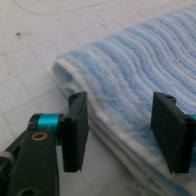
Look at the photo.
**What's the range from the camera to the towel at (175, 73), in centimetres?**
Approximately 13.4 centimetres.

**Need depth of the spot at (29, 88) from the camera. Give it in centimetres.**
12.6 centimetres from the camera.

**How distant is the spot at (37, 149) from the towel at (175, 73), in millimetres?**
Looks like 114 millimetres.

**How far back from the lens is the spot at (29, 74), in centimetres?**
It's roughly 13.3 centimetres from the lens.

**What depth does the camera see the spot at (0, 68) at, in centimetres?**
It's roughly 13.1 centimetres from the lens.

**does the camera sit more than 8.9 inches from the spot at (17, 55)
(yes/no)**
No

